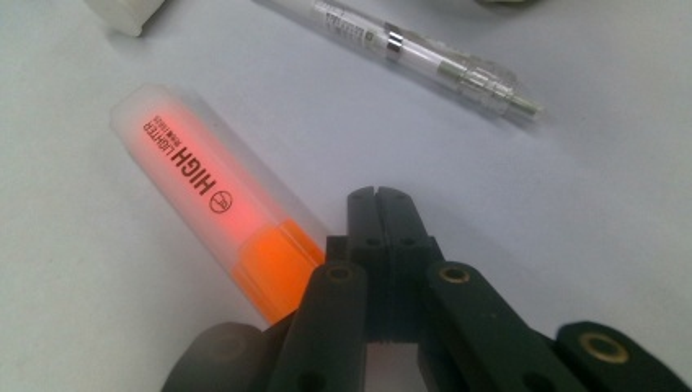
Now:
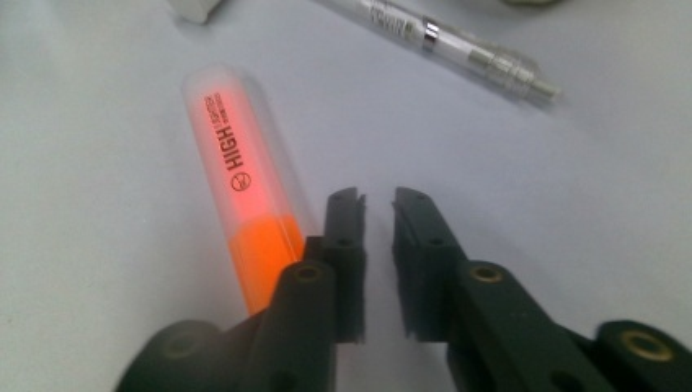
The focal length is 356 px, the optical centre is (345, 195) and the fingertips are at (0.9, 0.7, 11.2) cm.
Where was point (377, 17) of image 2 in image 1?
[334, 24]
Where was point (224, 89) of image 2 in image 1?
[167, 112]
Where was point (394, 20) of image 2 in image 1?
[352, 28]
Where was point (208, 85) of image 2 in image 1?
[145, 112]
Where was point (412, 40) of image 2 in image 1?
[373, 49]
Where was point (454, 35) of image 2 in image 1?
[421, 44]
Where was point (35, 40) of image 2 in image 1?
out of view
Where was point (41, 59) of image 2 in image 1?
out of view
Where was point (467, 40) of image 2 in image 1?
[436, 50]
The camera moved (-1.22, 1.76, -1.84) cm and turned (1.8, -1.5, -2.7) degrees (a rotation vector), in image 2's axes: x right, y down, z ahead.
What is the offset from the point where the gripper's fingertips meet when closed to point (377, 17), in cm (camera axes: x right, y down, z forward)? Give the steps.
In image 1: (334, 24)
Lens distortion: small
With the camera's turn undone = (334, 24) rotated by (-1.8, 1.5, 2.7) degrees = (351, 37)
Parallax in x = 351 - 377 = -26 px
Pixels from centre = 351 - 345 = 6 px
Depth = (focal length * move right - pixels from centre * move ahead) / parallax = (356 * (-1.22) - 6 * (-1.84)) / (-26) = (-434.32 - (-11.04)) / (-26) = -423.28 / (-26) = 16.3 cm
Right of the camera = (x - centre x) * depth / focal length = (377 - 345) * 16.3 / 356 = 1.5 cm
Down from the camera = (y - centre y) * depth / focal length = (17 - 195) * 16.3 / 356 = -8.2 cm
From the fingertips = (right, down, depth) - fingertips = (1.5, -8.2, 16.3) - (0.9, 0.7, 11.2) = (0.6, -8.9, 5.1) cm
Between the fingers? no
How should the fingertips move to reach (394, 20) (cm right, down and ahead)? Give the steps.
In image 1: (352, 28)
Lens distortion: small
With the camera's turn undone = (352, 28) rotated by (-1.8, 1.5, 2.7) degrees = (369, 42)
Parallax in x = 369 - 394 = -25 px
Pixels from centre = 369 - 345 = 24 px
Depth = (focal length * move right - pixels from centre * move ahead) / parallax = (356 * (-1.22) - 24 * (-1.84)) / (-25) = (-434.32 - (-44.16)) / (-25) = -390.16 / (-25) = 15.6 cm
Right of the camera = (x - centre x) * depth / focal length = (394 - 345) * 15.6 / 356 = 2.1 cm
Down from the camera = (y - centre y) * depth / focal length = (20 - 195) * 15.6 / 356 = -7.7 cm
From the fingertips = (right, down, depth) - fingertips = (2.1, -7.7, 15.6) - (0.9, 0.7, 11.2) = (1.2, -8.4, 4.4) cm
Between the fingers? no
